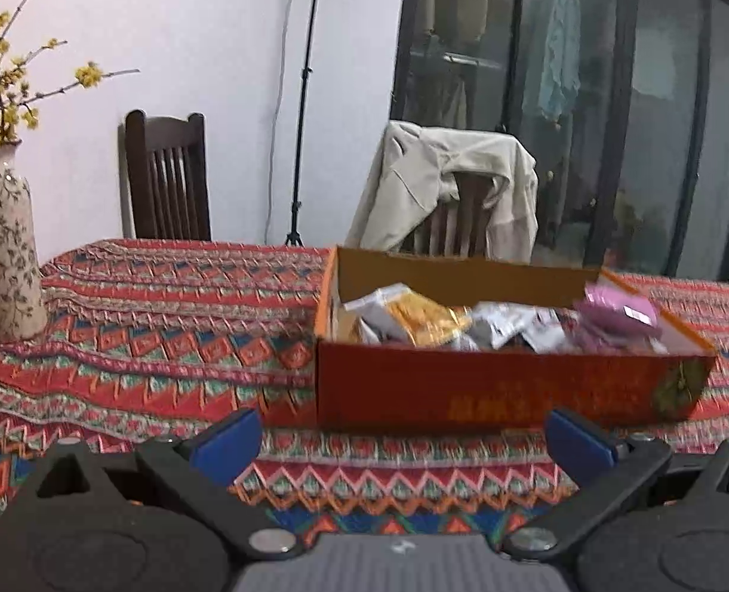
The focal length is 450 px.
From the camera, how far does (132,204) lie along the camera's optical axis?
770 millimetres

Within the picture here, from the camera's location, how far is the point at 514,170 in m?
1.284

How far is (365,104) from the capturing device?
1.787 metres

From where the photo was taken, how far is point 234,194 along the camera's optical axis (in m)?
1.473

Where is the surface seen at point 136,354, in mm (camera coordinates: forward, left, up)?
(360, 205, -51)

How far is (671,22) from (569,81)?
0.795 m

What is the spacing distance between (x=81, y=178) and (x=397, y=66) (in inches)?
61.77

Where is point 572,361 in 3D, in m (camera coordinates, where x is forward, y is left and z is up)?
(0.272, -0.138, -0.044)

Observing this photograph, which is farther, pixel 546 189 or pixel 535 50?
pixel 546 189

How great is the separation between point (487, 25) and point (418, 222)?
4.237 feet

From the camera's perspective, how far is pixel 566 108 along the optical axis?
2.005 m

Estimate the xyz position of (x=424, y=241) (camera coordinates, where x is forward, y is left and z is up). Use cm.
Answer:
(139.0, -18.8, 17.0)

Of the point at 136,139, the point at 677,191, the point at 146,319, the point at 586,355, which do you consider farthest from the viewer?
the point at 677,191

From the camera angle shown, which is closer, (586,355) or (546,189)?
(586,355)

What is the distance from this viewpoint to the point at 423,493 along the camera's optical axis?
0.242 meters

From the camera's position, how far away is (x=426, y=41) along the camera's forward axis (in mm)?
1886

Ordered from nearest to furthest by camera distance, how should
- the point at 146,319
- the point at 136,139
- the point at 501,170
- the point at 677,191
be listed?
1. the point at 146,319
2. the point at 136,139
3. the point at 501,170
4. the point at 677,191

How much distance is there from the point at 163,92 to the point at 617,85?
2062 mm

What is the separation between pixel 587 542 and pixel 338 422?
0.246 m

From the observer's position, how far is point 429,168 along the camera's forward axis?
1.293 meters

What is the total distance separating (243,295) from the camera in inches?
19.93

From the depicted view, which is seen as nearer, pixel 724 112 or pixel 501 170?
pixel 501 170

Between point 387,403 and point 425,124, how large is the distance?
2022mm
